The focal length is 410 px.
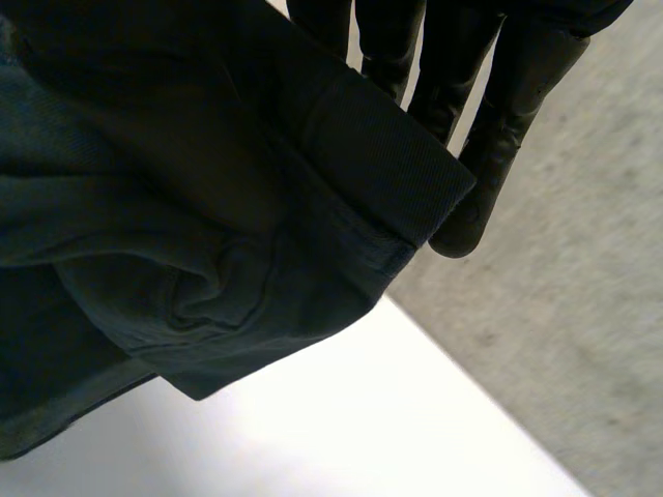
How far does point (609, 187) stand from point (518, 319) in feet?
0.793

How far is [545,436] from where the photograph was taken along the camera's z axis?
2.100 ft

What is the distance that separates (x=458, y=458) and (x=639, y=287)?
35.4 cm

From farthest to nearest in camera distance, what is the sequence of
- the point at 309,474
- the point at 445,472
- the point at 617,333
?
the point at 617,333, the point at 445,472, the point at 309,474

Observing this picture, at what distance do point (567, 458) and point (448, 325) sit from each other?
264 millimetres

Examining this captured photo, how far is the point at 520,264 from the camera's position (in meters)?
0.668

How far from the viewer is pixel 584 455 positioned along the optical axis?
607mm

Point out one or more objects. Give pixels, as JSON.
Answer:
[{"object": "shorts", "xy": [212, 295]}]

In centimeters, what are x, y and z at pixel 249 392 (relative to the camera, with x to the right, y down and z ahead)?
(-7.9, 14.9, 41.1)

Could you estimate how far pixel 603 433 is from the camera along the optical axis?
59.5 centimetres

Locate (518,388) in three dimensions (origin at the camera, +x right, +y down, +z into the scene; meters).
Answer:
(0.313, 0.236, 0.665)

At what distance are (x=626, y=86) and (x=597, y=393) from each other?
0.453 m

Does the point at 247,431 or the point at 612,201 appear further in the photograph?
the point at 612,201

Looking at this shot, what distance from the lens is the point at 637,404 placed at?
57.1 centimetres

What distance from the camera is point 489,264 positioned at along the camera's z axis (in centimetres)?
69.7

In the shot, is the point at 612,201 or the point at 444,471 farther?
the point at 612,201

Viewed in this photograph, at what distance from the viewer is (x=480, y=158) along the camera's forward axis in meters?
0.113

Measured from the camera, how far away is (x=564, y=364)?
627 mm
